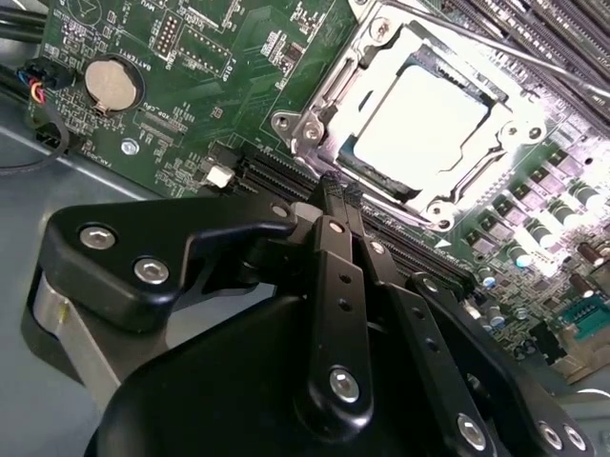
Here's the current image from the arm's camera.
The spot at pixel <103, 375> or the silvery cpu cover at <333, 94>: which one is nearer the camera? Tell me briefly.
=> The spot at pixel <103, 375> is closer.
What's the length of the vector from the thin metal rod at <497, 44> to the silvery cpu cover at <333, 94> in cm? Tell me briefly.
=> It's about 6.5 cm.
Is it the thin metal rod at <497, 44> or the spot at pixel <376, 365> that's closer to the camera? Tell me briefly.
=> The spot at pixel <376, 365> sits closer.
